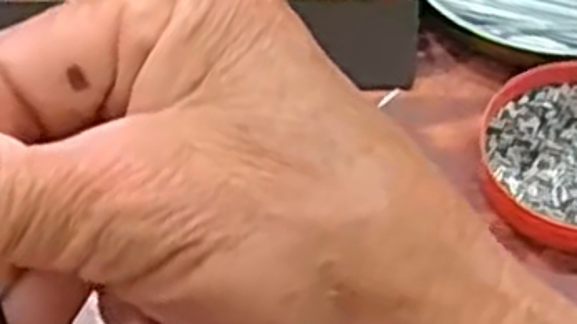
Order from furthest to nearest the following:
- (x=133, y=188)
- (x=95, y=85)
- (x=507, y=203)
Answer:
1. (x=507, y=203)
2. (x=95, y=85)
3. (x=133, y=188)

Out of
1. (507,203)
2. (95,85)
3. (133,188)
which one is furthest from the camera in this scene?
(507,203)

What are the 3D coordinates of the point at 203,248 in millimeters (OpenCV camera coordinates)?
(-14, 14, 176)

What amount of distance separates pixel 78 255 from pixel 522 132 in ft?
0.910

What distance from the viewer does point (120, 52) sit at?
19.8 cm

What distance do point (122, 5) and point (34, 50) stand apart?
0.019 m

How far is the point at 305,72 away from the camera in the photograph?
19.1 centimetres

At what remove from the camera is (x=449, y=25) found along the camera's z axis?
0.469 meters

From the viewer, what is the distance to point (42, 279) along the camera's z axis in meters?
0.222

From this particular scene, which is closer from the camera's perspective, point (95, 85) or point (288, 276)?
point (288, 276)

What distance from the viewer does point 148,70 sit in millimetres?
194

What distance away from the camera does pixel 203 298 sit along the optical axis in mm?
179

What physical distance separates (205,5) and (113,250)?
4.8 cm

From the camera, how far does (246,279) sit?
177 mm

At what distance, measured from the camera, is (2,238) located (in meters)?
0.182

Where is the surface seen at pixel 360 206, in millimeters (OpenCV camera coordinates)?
(12, 7, 180)

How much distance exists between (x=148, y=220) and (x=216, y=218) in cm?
1.1

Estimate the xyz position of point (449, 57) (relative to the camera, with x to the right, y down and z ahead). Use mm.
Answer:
(69, -45, 463)

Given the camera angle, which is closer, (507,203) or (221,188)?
(221,188)

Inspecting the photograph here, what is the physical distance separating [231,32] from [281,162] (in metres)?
0.027

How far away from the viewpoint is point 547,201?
40.7 centimetres
